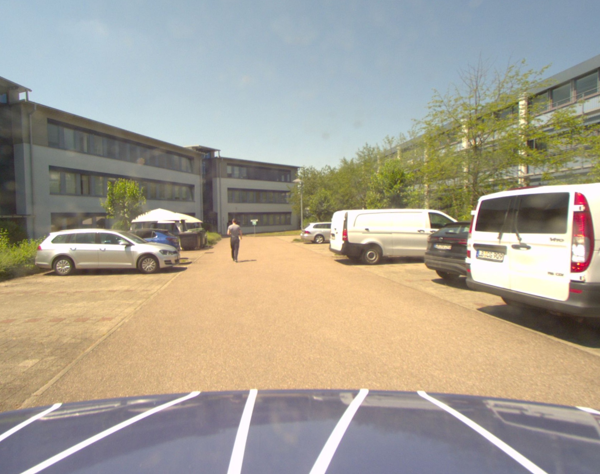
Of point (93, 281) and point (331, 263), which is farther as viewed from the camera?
point (331, 263)

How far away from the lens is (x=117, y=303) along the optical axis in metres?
6.77

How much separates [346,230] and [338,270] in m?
1.34

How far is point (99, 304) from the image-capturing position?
21.7 feet

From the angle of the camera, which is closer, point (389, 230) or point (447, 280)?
point (447, 280)

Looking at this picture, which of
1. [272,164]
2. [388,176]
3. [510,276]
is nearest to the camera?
[510,276]

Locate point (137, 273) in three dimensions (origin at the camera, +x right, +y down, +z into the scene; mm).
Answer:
(-5752, 1289, 10870)

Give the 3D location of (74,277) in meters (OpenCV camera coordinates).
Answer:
(-7.45, 1.36, 9.85)

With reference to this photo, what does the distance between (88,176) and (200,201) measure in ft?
45.2

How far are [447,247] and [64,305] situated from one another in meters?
8.37

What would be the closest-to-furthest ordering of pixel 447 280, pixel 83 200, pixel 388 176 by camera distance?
pixel 447 280 < pixel 388 176 < pixel 83 200

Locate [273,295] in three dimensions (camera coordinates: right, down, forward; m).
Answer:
(-0.64, 1.32, 7.44)

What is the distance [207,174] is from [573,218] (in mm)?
39619

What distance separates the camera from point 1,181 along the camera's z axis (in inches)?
716

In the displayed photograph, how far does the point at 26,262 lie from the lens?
9640 mm

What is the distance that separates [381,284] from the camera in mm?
8733

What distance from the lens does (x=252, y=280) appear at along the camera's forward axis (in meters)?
9.39

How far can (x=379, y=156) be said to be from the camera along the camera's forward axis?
35431 mm

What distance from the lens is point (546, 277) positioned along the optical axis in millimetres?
4325

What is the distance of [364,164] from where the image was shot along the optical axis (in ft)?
106

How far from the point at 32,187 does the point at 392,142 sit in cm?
2916

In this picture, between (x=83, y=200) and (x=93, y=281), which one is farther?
(x=83, y=200)

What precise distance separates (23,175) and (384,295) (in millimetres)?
22498
